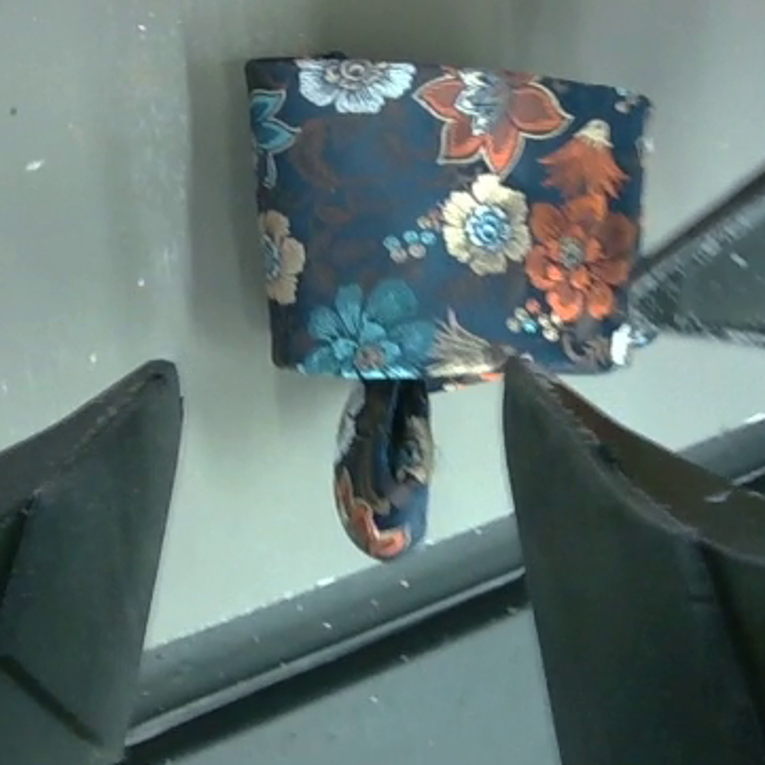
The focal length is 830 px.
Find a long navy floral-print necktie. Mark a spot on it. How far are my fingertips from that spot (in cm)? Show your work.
Where the fingertips would meet: pixel (338, 379), depth ≈ 14.9 cm
Long navy floral-print necktie: pixel (452, 212), depth ≈ 18.9 cm
Ahead = object depth - fingertip depth = 18.9 - 14.9 = 4.0 cm
Right of the fingertips ≈ 2.6 cm
Down from the fingertips ≈ -3.3 cm
Distance = √(ahead² + right² + down²) = √(4.0² + 2.6² + (-3.3)²) = 5.8 cm
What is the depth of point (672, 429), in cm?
32.2
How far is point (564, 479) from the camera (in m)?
0.11
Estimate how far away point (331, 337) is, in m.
0.20
